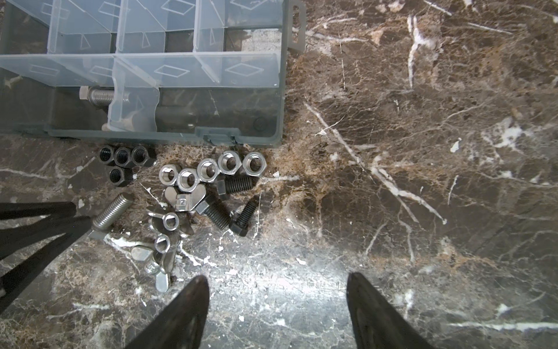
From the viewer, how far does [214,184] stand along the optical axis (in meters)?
0.213

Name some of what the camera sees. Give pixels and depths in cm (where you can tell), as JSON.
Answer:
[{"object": "clear divider", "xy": [132, 99]}, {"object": "dark brown marbled desk", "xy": [423, 151], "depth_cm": 19.0}]

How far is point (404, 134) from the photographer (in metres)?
0.194

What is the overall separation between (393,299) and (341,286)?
4.8 cm

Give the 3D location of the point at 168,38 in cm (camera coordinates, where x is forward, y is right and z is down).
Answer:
(23.1, -13.1, -14.8)

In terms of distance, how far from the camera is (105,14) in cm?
21.2

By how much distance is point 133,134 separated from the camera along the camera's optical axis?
0.177 metres

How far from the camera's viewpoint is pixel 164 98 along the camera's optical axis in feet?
0.743

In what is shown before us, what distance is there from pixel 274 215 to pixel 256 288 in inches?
2.85

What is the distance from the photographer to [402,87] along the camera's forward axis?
0.197 meters

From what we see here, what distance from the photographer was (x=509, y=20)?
18.9 centimetres

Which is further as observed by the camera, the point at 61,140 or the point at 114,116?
the point at 61,140

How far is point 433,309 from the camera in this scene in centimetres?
18.0

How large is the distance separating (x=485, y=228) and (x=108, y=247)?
0.390m

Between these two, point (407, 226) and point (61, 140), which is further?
point (61, 140)

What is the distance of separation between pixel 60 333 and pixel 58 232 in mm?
153

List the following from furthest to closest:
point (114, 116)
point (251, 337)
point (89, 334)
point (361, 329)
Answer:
point (89, 334) → point (251, 337) → point (114, 116) → point (361, 329)

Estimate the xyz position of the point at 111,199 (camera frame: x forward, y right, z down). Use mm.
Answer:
(229, -197, 29)
